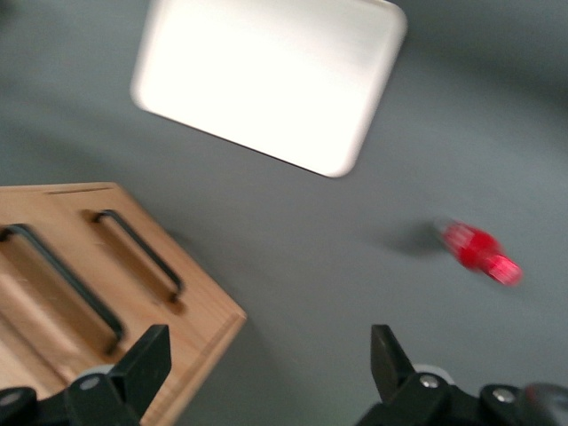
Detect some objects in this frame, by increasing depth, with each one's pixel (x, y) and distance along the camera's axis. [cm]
- wooden drawer box: [85, 271], 39.3 cm
- red bottle: [475, 248], 43.5 cm
- white tray: [300, 82], 52.9 cm

